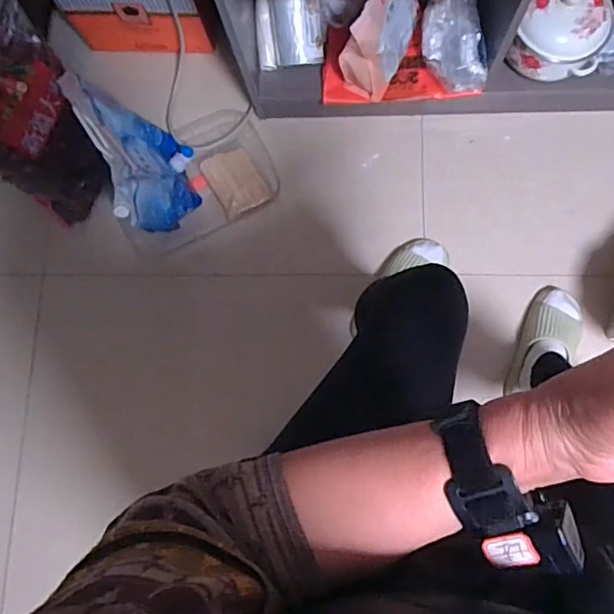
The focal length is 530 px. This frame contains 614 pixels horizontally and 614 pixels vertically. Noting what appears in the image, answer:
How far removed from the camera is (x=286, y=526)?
29.5cm

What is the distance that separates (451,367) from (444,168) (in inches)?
26.45

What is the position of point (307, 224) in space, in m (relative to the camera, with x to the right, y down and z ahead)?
(0.002, -0.180, 1.136)

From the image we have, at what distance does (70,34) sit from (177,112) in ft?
0.934

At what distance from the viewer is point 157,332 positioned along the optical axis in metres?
1.134

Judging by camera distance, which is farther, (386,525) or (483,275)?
(483,275)

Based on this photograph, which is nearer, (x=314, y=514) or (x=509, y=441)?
(x=509, y=441)

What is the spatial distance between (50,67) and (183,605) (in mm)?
974

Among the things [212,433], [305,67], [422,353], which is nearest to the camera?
[422,353]

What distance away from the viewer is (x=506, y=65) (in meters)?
0.951

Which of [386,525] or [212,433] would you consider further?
[212,433]

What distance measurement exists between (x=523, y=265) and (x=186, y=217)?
2.318ft

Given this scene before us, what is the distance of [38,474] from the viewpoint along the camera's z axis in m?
1.101

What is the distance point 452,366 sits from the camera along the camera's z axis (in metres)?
0.568

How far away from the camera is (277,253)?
1.137 meters

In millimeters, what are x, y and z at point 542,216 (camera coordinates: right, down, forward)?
(505, -195, 1076)

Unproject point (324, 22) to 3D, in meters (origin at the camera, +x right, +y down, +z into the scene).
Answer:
(0.034, -0.548, 0.977)

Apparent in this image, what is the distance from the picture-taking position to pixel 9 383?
1.214 m

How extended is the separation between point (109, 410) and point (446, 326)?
0.794 m

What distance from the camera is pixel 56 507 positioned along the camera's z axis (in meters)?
1.094

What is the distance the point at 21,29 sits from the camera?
92.4 centimetres

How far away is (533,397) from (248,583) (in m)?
0.169

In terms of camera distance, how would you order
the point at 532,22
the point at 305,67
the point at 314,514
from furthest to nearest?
1. the point at 305,67
2. the point at 532,22
3. the point at 314,514
